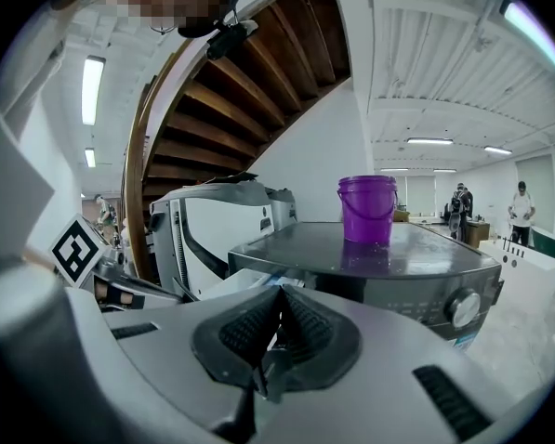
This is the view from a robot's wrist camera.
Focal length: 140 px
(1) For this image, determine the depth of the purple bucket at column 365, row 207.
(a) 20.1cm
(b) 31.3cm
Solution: (b) 31.3cm
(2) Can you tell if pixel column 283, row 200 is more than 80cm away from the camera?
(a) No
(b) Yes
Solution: (b) Yes
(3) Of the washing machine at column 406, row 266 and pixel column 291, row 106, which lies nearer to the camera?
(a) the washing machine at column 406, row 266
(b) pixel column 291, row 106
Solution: (a) the washing machine at column 406, row 266
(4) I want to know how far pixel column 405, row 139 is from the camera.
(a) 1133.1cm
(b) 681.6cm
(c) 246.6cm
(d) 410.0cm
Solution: (c) 246.6cm
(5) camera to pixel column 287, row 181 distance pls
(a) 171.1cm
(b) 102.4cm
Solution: (a) 171.1cm
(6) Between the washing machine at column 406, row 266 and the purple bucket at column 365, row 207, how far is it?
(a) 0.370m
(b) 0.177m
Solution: (b) 0.177m
